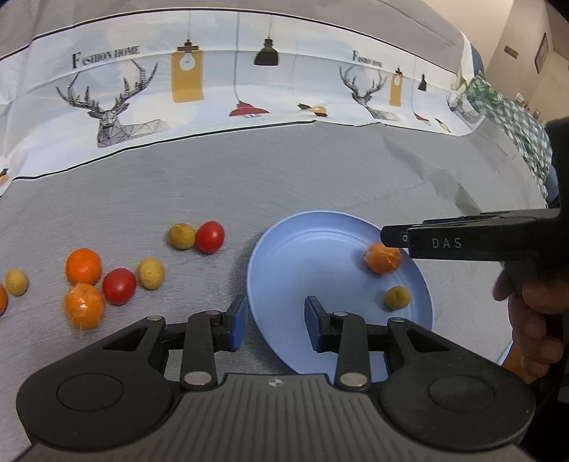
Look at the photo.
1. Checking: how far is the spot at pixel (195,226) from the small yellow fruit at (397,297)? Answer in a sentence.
Taking depth into account, the spot at pixel (195,226) and the small yellow fruit at (397,297) are 9.2 inches apart.
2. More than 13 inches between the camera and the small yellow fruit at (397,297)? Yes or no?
no
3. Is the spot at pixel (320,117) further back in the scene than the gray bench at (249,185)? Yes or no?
yes
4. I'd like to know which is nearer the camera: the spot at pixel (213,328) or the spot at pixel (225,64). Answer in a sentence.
Between the spot at pixel (213,328) and the spot at pixel (225,64), the one more in the foreground is the spot at pixel (213,328).
